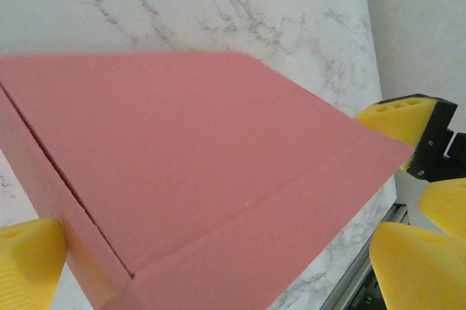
how much do we translate the arm in the plane perpendicular to the gripper's axis to target the cardboard at <206, 176>
I need it in cm. 0.5 cm left; 0.7 cm up.
distance camera the cardboard at <206, 176>
I need it in cm. 11.1 cm.
